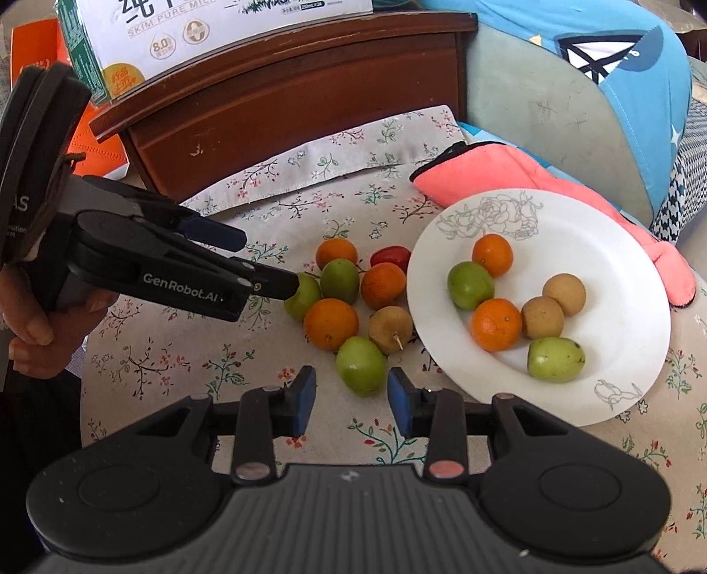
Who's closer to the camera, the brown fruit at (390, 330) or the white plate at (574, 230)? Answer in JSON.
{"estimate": "brown fruit"}

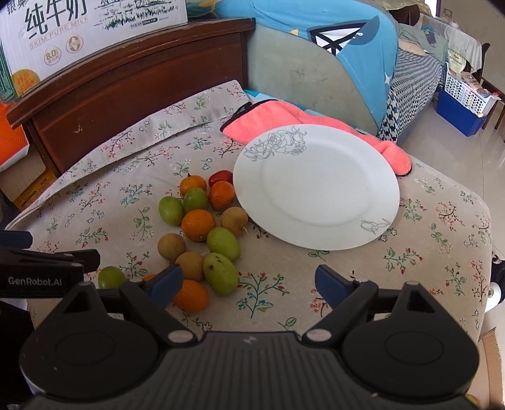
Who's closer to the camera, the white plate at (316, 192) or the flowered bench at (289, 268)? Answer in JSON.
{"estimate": "flowered bench"}

